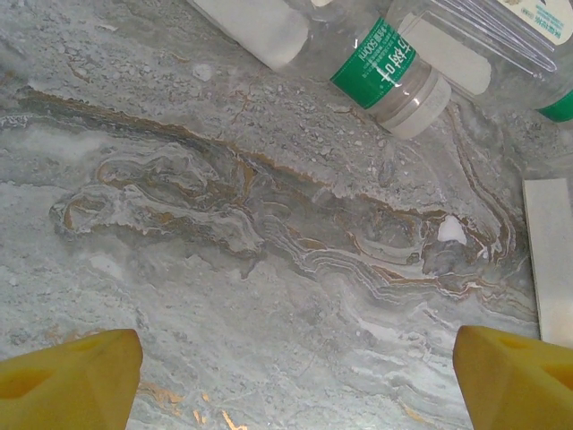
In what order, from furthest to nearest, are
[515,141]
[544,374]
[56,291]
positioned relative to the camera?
[515,141], [56,291], [544,374]

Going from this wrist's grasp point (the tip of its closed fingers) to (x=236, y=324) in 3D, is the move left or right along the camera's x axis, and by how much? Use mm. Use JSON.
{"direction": "left", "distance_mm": 30}

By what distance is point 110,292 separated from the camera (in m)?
0.171

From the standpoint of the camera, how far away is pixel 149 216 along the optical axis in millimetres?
180

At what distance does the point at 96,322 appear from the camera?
0.168m

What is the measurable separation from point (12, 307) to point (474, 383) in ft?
0.621

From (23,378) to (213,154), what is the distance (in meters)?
0.139

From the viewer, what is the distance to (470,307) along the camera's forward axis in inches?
8.66

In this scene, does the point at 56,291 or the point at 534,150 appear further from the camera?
the point at 534,150

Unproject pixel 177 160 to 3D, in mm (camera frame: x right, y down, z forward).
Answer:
(-60, -29, 187)

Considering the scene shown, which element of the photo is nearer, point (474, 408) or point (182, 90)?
point (474, 408)

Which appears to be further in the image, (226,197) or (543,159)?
(543,159)

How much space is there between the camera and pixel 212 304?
0.182 meters

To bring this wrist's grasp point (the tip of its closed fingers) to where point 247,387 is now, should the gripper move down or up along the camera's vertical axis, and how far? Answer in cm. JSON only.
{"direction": "down", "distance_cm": 5.4}

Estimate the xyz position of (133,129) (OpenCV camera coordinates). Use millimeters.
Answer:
(-83, -45, 184)

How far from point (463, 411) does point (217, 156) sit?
21.0 centimetres

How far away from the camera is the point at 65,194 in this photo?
17.2 cm

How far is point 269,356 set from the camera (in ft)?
0.611

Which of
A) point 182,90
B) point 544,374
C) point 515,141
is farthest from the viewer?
point 515,141

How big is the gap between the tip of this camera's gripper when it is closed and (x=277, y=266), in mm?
101

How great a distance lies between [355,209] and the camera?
8.23 inches

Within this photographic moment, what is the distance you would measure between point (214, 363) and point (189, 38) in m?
0.178

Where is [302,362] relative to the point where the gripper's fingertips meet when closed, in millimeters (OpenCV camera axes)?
(5, 45, 97)

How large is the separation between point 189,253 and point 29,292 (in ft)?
0.245

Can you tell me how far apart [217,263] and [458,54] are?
0.215 m

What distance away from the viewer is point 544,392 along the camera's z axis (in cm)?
6.0

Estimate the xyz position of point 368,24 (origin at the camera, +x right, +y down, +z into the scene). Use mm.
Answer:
(39, -95, 174)
